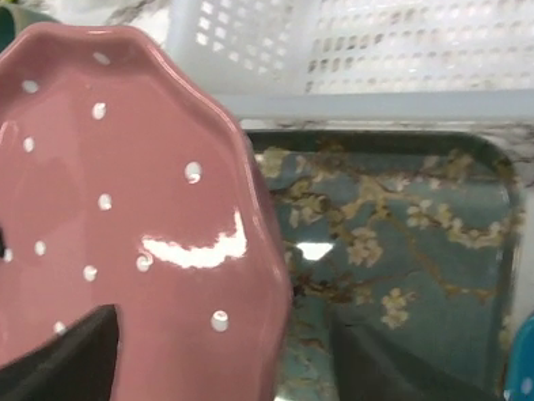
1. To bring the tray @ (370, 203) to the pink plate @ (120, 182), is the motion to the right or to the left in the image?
left
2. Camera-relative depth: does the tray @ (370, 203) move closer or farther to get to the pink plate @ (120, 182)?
closer
